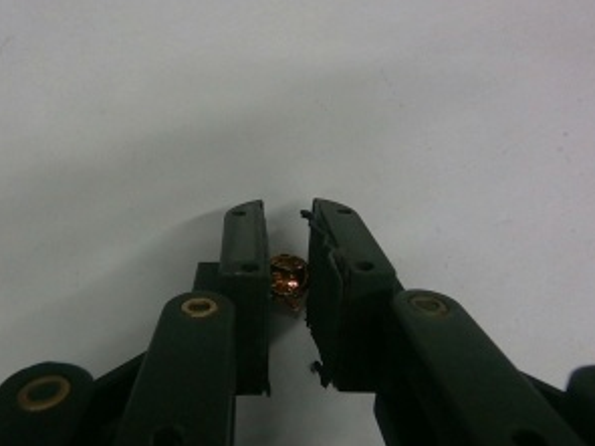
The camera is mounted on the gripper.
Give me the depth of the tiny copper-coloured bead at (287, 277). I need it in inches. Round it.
around 4 in

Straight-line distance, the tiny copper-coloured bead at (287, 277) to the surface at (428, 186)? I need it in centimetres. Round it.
around 6 cm

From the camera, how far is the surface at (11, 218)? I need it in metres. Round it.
around 0.11 m

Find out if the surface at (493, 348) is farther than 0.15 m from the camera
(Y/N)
N

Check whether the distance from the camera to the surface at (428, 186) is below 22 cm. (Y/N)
Y

